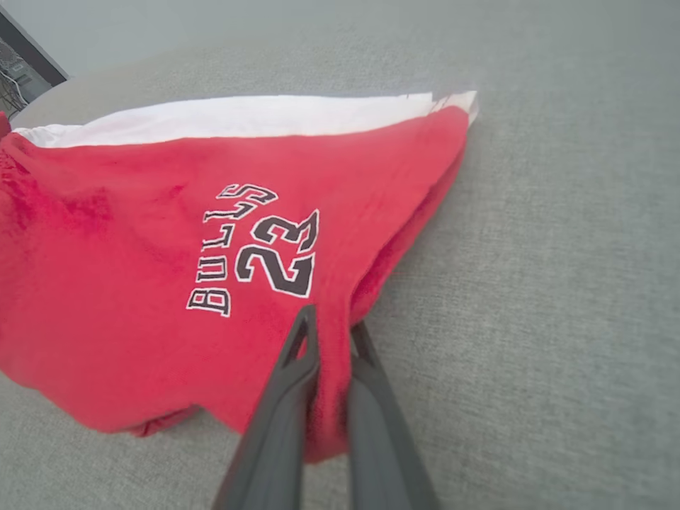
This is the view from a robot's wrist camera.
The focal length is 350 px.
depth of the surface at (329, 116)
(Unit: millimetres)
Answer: roughly 175 millimetres
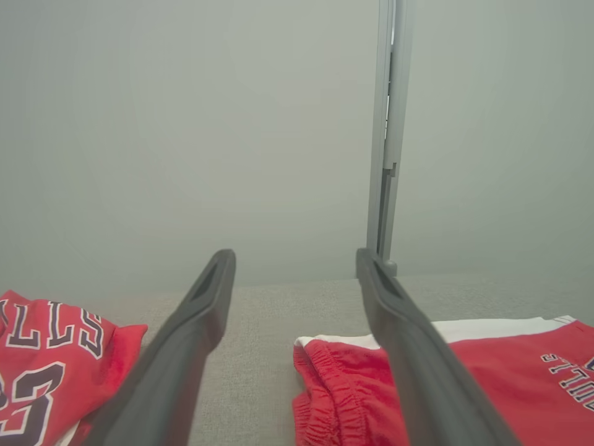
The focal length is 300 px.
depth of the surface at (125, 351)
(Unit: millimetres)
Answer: roughly 299 millimetres
